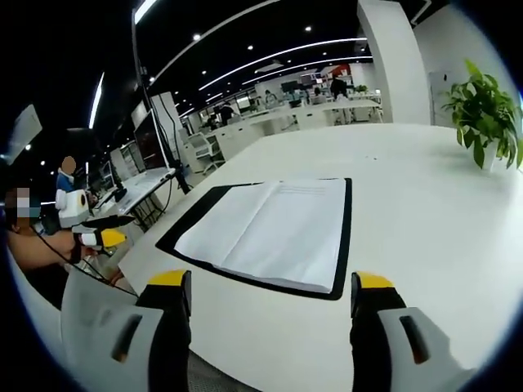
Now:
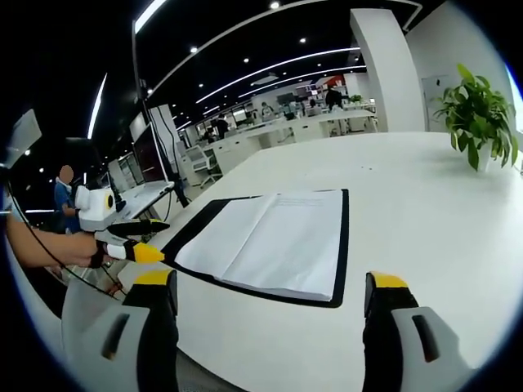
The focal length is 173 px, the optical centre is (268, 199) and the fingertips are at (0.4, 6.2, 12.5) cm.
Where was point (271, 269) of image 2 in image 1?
[271, 259]
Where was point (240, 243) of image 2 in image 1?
[240, 231]
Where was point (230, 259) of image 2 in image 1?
[230, 247]
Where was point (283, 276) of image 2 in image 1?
[283, 266]
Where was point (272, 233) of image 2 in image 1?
[273, 221]
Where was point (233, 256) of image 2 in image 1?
[232, 243]
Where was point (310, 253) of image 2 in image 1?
[311, 244]
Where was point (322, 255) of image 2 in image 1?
[323, 245]
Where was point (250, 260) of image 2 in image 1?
[250, 249]
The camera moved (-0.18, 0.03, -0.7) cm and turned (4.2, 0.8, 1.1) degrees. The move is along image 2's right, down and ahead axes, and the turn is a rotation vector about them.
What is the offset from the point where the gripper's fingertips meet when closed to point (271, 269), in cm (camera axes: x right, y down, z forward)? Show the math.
Match in image 1: (271, 259)
Lens distortion: small
With the camera's turn undone = (271, 259) rotated by (-4.2, -0.8, -1.1) degrees = (270, 274)
Parallax in y = 274 - 269 = 5 px, too small to triangulate
Depth by eye ≈ 26.6 cm
Right of the camera ≈ 0.6 cm
Down from the camera ≈ 11.5 cm
From the fingertips = (right, down, depth) - fingertips = (0.6, 11.5, 26.6) - (0.4, 6.2, 12.5) = (0.2, 5.3, 14.1) cm
Would closing now pinch that exact spot? no
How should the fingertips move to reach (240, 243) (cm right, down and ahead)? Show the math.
Match in image 1: (240, 231)
Lens distortion: small
With the camera's turn undone = (240, 231) rotated by (-4.2, -0.8, -1.1) degrees = (238, 245)
Parallax in x = 238 - 240 = -2 px, too small to triangulate
Depth by eye ≈ 35.6 cm
Right of the camera ≈ -5.9 cm
Down from the camera ≈ 9.3 cm
From the fingertips = (right, down, depth) - fingertips = (-5.9, 9.3, 35.6) - (0.4, 6.2, 12.5) = (-6.3, 3.1, 23.1) cm
Would closing now pinch that exact spot? no
